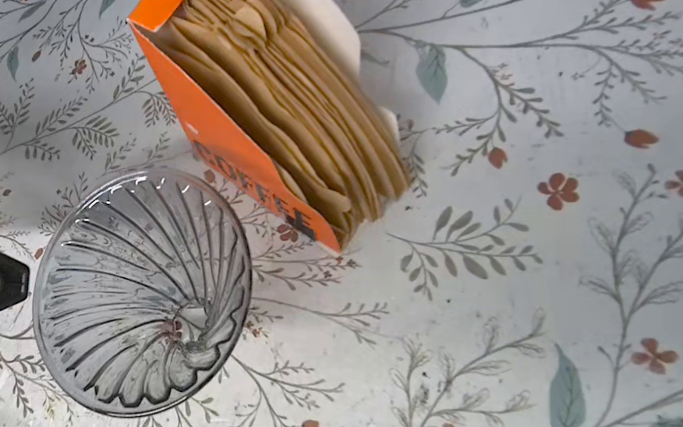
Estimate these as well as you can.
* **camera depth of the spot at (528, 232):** 30 centimeters
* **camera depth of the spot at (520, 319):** 29 centimeters
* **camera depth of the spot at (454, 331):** 29 centimeters
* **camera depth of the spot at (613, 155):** 31 centimeters
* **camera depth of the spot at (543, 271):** 30 centimeters
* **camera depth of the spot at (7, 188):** 35 centimeters
